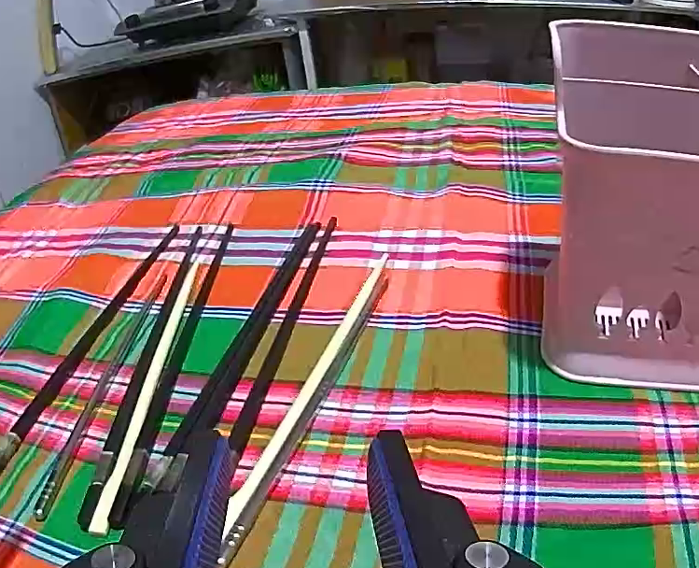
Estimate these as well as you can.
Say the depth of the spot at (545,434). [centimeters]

22.2 cm

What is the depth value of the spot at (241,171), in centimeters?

45.6 cm

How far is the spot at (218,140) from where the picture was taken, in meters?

0.543 m

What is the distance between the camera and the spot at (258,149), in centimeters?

50.8 cm

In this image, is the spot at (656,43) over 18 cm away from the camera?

yes

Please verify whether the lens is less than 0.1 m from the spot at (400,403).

no

